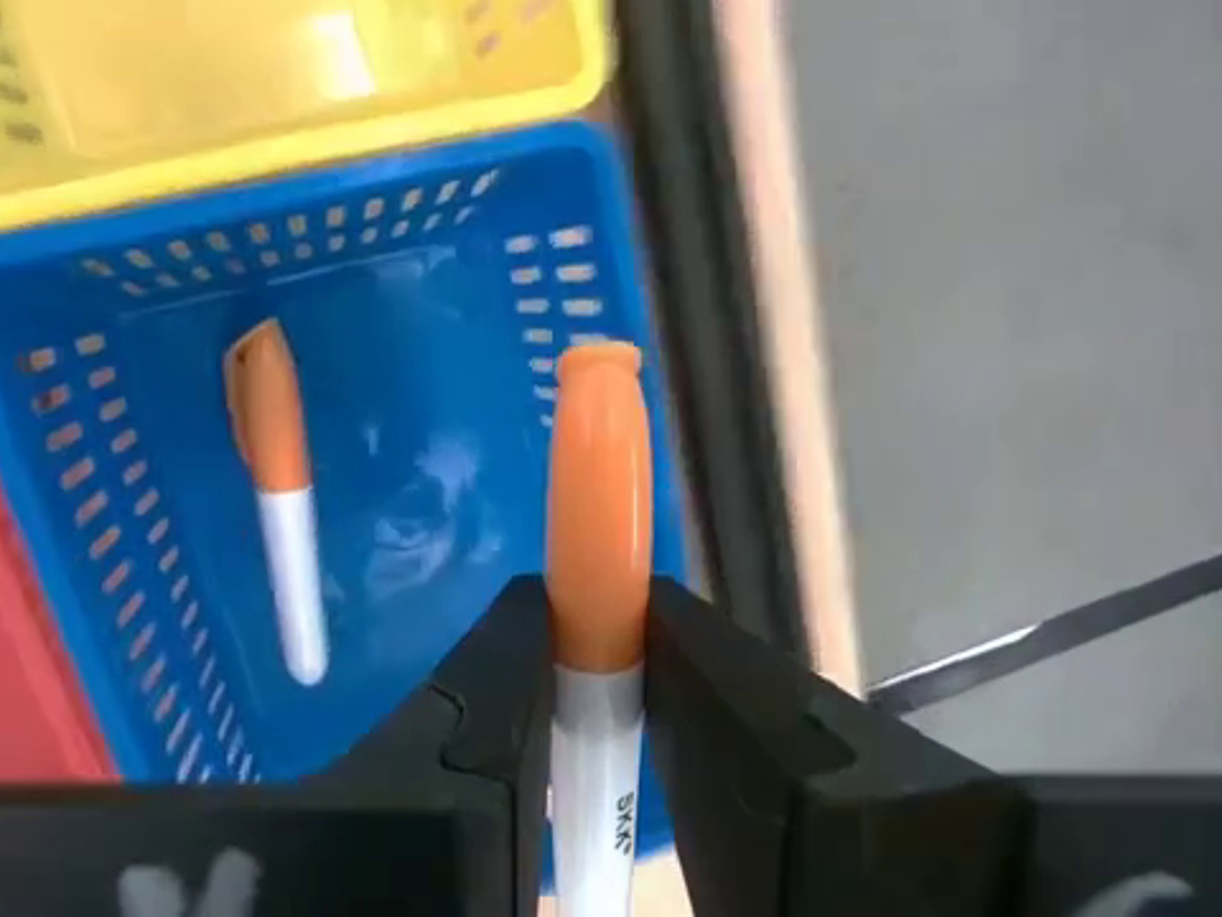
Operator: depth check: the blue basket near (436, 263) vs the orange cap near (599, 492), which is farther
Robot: The blue basket.
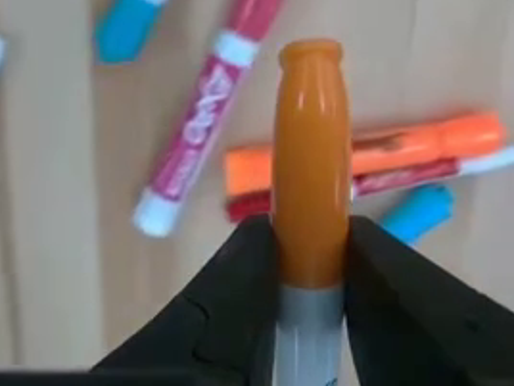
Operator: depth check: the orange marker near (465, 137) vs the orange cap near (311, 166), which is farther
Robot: The orange marker.
